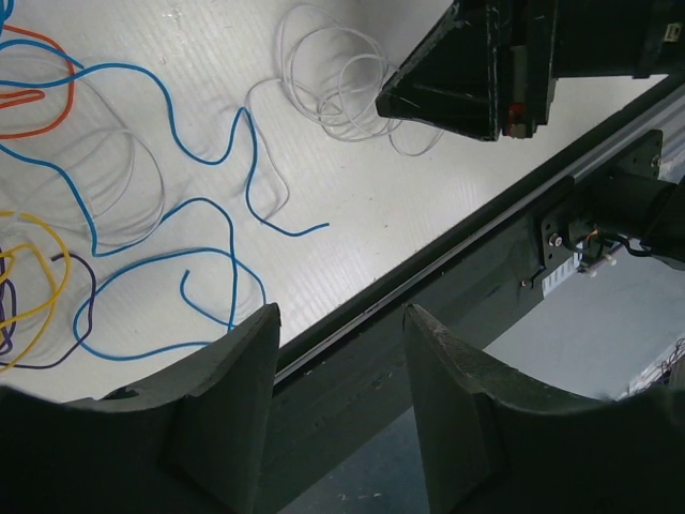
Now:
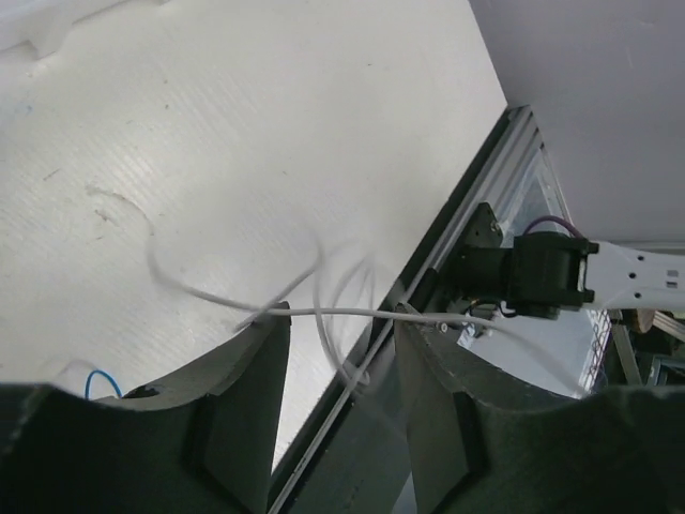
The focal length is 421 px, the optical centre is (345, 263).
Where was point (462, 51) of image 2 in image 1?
out of view
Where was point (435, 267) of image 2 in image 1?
[575, 177]
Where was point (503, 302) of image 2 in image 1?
[634, 240]
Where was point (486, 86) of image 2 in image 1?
out of view
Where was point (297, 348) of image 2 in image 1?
[417, 190]
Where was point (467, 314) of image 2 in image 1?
[580, 244]
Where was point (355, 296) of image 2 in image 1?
[490, 166]
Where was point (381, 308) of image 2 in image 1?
[507, 193]
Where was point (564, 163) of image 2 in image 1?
out of view
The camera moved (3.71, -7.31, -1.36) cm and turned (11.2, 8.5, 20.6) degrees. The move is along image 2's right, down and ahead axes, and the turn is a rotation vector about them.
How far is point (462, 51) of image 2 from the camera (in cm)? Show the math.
In image 1: out of view, so can't triangulate
Depth by eye: about 52.0 cm
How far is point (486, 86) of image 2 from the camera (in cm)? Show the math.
In image 1: out of view, so can't triangulate
Depth by eye: about 56.1 cm
